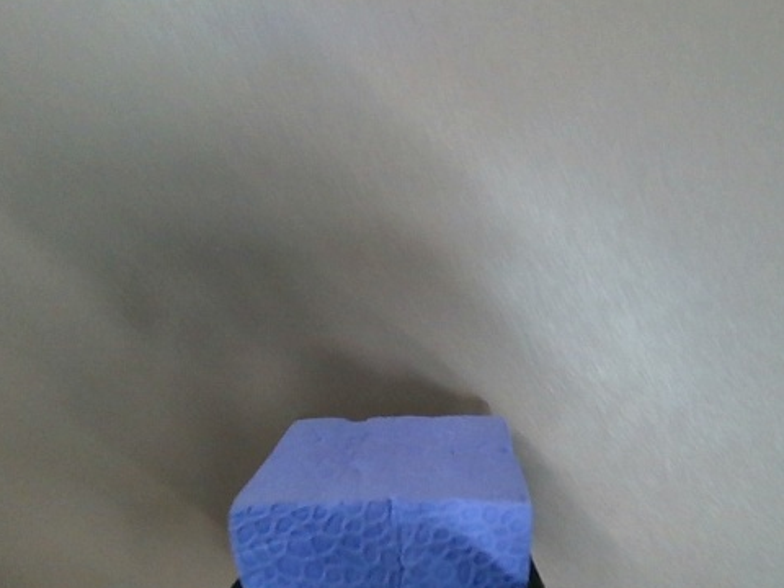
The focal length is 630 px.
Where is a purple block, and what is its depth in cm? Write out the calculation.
Position in the image: (381, 533)
Edges: (239, 567), (528, 563)
Span in pixels = √((528 − 239)² + (567 − 563)²) = 289 px
True span ≈ 5.5 cm
Depth = focal length × true span / span in pixels = 630 × 5.5 / 289 = 12.0 cm
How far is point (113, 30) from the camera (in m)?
0.176
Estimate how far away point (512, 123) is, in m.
0.177
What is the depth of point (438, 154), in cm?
17.8
